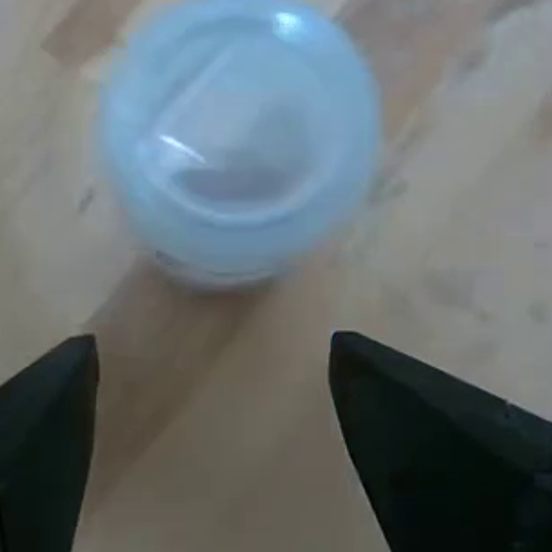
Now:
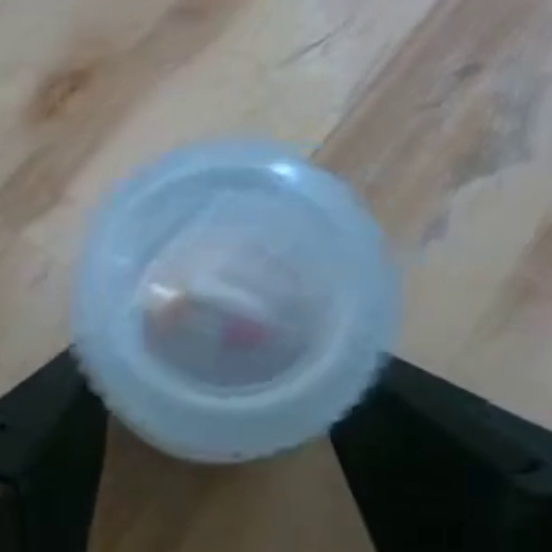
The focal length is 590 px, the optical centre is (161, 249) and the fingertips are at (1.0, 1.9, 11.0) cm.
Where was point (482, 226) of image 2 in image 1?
[521, 54]
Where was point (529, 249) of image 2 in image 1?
out of view
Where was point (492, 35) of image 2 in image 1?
out of view
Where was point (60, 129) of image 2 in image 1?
out of view
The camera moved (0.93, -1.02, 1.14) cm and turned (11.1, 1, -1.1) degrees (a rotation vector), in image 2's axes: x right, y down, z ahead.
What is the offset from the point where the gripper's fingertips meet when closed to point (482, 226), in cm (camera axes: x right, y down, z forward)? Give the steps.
Same point in image 1: (521, 54)
Lens distortion: small
Corrected for the turn = (521, 54) rotated by (-11.1, -1, 1.1) degrees = (495, 182)
Parallax in y = 182 − 226 = -44 px
Pixels from centre = 182 − 249 = -67 px
Depth = (focal length × move down − pixels from centre × move ahead) ÷ parallax = (590 × (-1.02) − (-67) × 1.14) ÷ (-44) = (-601.8 − (-76.38)) ÷ (-44) = -525.42 ÷ (-44) = 11.9 cm
Right of the camera = (x − centre x) × depth ÷ focal length = (482 − 161) × 11.9 ÷ 590 = 6.5 cm
Down from the camera = (y − centre y) × depth ÷ focal length = (226 − 249) × 11.9 ÷ 590 = -0.5 cm
From the fingertips = (right, down, depth) − fingertips = (6.5, -0.5, 11.9) − (1.0, 1.9, 11.0) = (5.5, -2.4, 0.9) cm
Would the fingertips close on that exact spot? no
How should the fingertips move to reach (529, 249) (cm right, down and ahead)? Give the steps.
Same point in image 1: out of view, so can't triangulate
Depth by eye ≈ 11.7 cm
Right of the camera = (x − centre x) × depth ÷ focal length = (529 − 161) × 11.7 ÷ 590 = 7.3 cm
Down from the camera = (y − centre y) × depth ÷ focal length = (249 − 249) × 11.7 ÷ 590 = 0.0 cm
From the fingertips = (right, down, depth) − fingertips = (7.3, 0.0, 11.7) − (1.0, 1.9, 11.0) = (6.3, -1.9, 0.7) cm
Would the fingertips close on that exact spot? no
